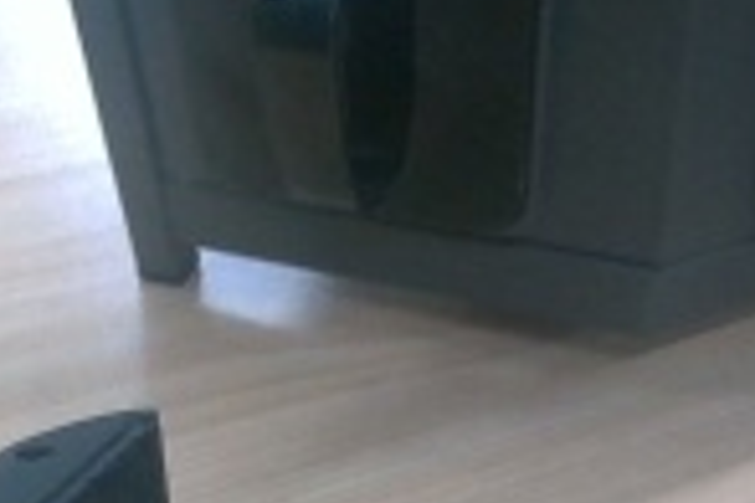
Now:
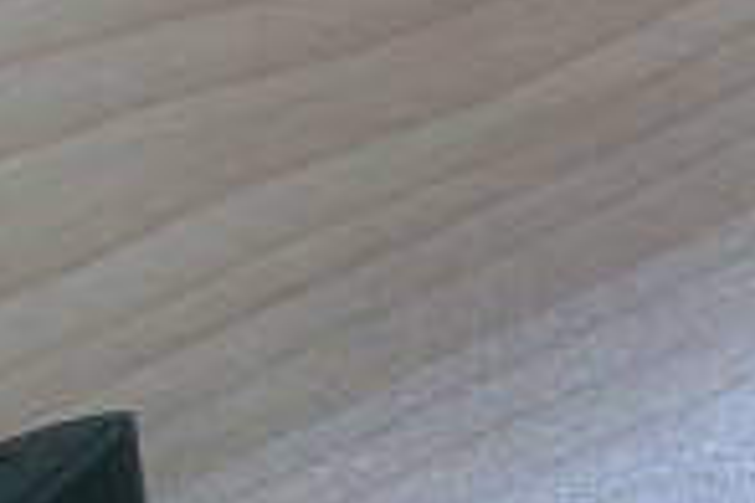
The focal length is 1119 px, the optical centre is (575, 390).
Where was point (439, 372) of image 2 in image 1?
out of view
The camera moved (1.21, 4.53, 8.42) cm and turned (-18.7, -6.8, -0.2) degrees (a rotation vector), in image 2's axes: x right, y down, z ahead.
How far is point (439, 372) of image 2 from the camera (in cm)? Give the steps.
Match in image 1: out of view, so can't triangulate
Estimated depth: about 11.2 cm
